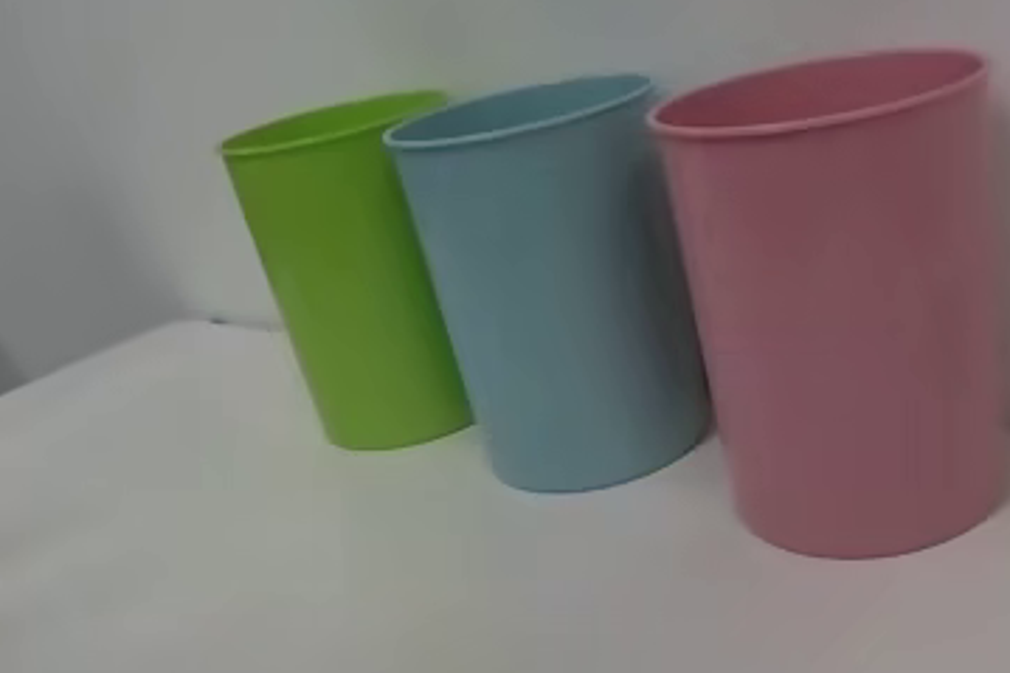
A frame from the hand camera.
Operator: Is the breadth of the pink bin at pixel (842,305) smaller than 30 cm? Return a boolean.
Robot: True
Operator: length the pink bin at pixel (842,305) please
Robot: ~26.7 cm
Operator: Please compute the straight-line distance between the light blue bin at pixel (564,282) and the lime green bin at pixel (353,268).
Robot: ~19.0 cm
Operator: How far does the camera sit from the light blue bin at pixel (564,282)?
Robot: ~62.4 cm
